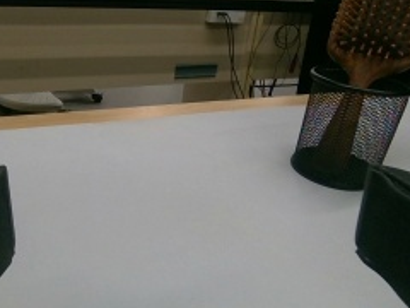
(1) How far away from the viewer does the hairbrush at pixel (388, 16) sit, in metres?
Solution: 0.373 metres.
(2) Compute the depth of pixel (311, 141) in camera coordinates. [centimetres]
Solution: 37.9 centimetres.
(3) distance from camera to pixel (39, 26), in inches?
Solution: 50.0 inches.
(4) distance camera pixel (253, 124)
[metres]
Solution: 0.507 metres.
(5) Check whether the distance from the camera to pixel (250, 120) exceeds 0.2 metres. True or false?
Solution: True.
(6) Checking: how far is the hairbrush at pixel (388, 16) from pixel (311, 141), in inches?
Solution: 5.2 inches.
